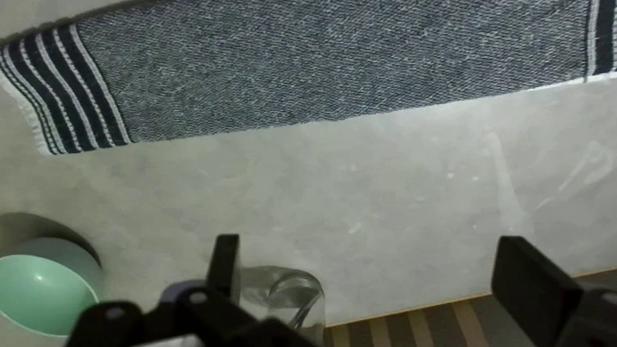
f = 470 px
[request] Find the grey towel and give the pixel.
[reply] column 346, row 56
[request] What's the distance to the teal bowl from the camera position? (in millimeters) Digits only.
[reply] 640
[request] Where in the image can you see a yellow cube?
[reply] yellow cube not visible
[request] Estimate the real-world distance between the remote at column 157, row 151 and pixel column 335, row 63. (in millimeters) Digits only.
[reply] not visible
